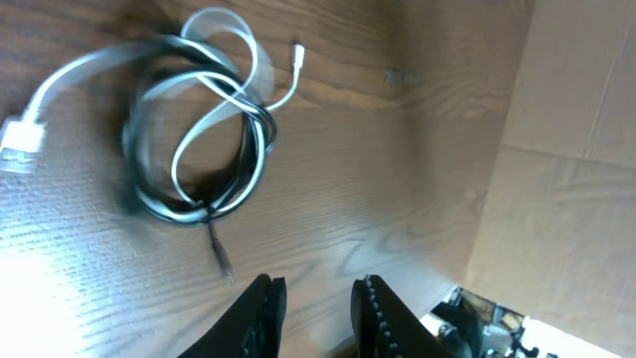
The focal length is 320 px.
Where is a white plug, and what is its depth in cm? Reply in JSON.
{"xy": [23, 133], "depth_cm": 17.1}
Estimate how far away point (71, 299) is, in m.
0.209
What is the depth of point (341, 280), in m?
0.440
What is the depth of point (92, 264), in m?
0.213
